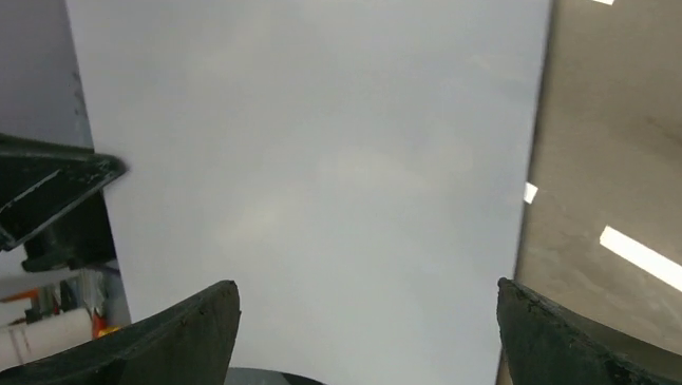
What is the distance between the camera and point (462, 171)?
265 millimetres

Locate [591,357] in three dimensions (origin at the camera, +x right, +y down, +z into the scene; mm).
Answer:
(46, 31, 80)

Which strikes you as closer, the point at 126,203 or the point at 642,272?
the point at 642,272

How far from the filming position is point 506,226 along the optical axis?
0.252 m

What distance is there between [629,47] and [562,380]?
0.163 meters

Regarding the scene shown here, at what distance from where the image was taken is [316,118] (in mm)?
340

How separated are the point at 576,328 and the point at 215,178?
11.68 inches

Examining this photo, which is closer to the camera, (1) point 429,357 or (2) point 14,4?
(1) point 429,357

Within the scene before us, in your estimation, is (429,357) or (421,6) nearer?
(421,6)

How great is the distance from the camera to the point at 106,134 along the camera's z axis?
1.130 ft

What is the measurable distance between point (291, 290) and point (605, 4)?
30.4 cm

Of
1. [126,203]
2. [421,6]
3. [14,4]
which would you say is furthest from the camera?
[14,4]

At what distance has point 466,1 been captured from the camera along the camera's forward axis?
24.3 centimetres

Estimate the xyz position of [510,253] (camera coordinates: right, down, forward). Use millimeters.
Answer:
(96, 35, 253)

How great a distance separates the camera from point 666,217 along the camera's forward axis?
0.195m

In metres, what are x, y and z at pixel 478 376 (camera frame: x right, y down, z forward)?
(0.089, 0.119, 0.287)

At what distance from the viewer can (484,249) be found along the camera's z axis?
26.5cm

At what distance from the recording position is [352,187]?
13.04 inches

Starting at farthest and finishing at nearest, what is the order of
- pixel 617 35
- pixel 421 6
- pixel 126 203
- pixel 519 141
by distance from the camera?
pixel 126 203 → pixel 421 6 → pixel 519 141 → pixel 617 35

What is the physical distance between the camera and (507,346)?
0.431 ft

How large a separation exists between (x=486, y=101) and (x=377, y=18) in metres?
0.090

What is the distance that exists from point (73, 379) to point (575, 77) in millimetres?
223

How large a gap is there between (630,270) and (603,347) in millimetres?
155
